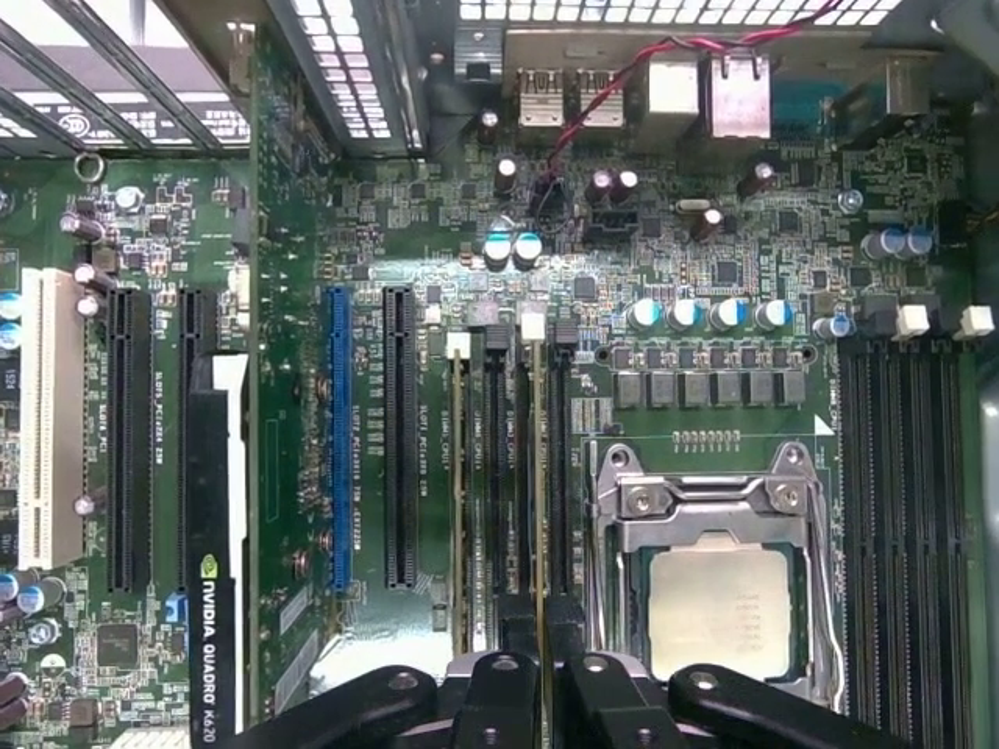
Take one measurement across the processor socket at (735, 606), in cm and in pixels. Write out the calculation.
Real size ≈ 4.4 cm
Opposite edges: (648, 606), (790, 606)
Apparent size = 790 − 648 = 142 px
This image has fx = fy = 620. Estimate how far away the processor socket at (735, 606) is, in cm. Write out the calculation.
Distance from the camera = focal length × real size / apparent size = 620 × 4.4 / 142 = 19.2 cm
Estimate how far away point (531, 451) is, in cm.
18.3
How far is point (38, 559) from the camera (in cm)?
17.2
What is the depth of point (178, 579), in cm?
18.4
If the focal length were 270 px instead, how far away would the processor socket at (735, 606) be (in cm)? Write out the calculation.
Distance from the camera = focal length × real size / apparent size = 270 × 4.4 / 142 = 8.4 cm
